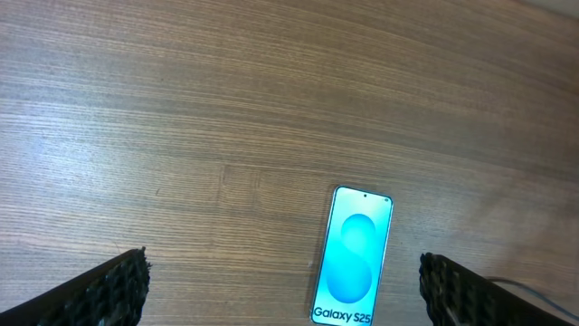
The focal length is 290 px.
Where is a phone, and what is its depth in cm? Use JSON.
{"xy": [360, 211], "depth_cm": 32.1}
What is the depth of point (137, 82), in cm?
29.1
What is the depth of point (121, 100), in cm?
28.6
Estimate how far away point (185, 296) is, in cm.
28.3
